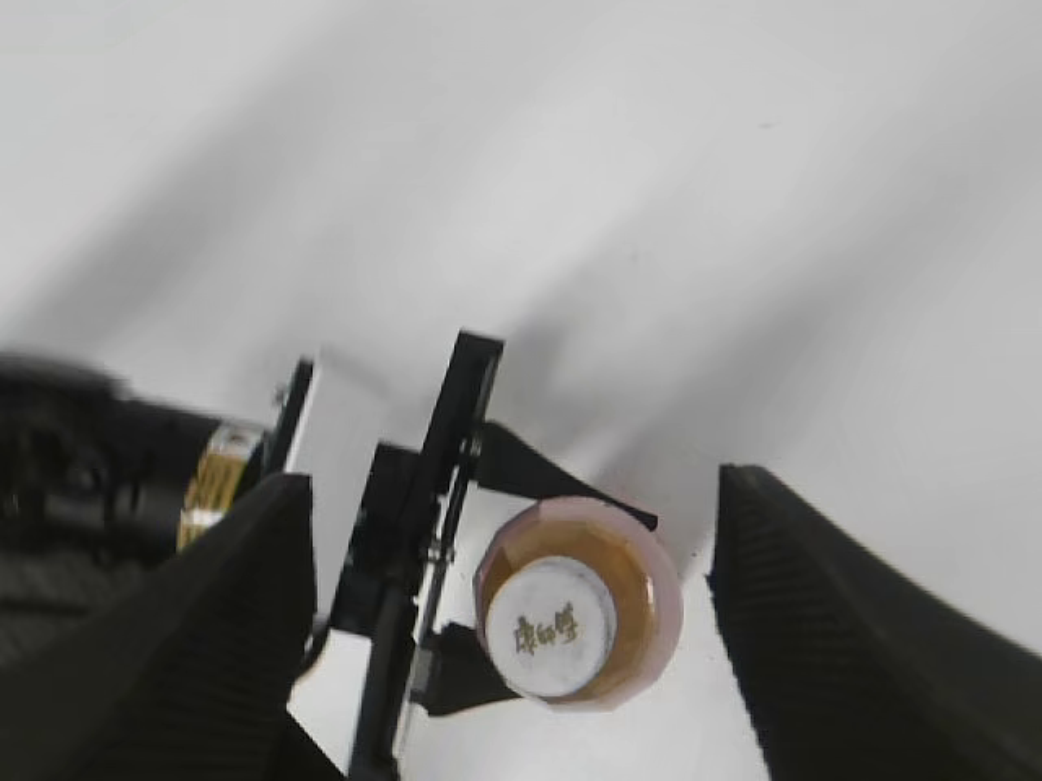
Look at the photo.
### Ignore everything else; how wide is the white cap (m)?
0.031 m

